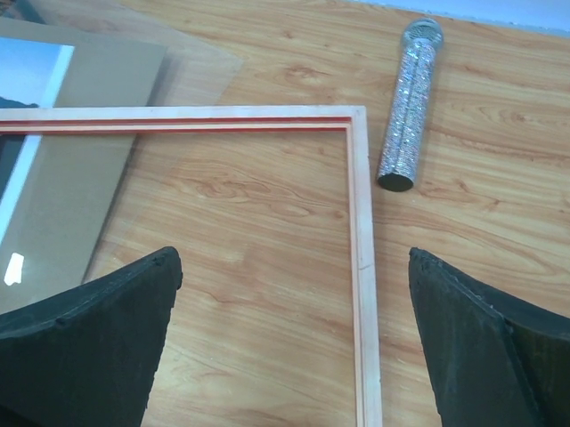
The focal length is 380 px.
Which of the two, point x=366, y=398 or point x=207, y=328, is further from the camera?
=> point x=207, y=328
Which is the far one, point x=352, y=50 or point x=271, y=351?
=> point x=352, y=50
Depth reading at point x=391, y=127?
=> 41.4 cm
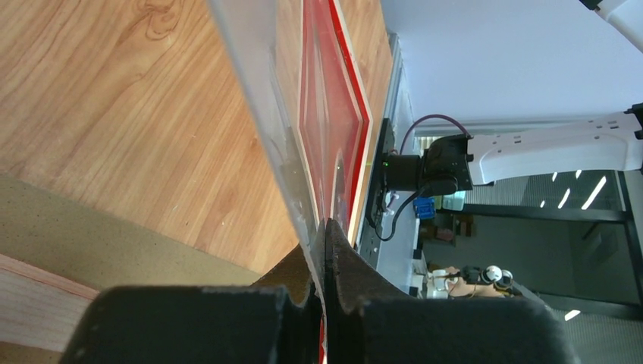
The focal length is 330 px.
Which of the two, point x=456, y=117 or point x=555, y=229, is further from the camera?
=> point x=555, y=229
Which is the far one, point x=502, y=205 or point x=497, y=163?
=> point x=502, y=205
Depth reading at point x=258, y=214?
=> 24.9 cm
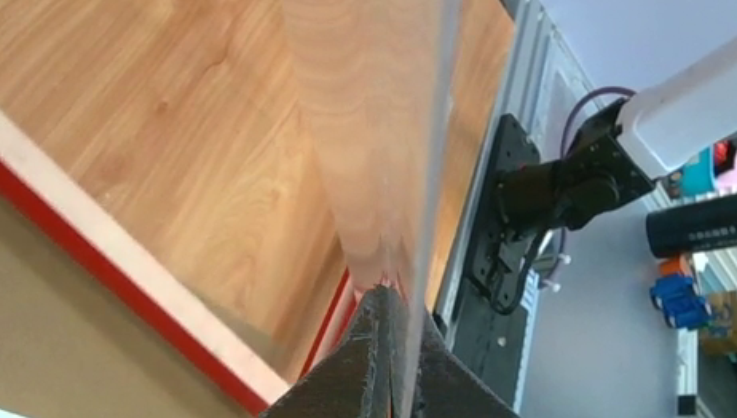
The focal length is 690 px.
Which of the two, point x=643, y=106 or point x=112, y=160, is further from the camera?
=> point x=643, y=106
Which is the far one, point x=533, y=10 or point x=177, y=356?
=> point x=533, y=10
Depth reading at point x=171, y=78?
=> 40.4 cm
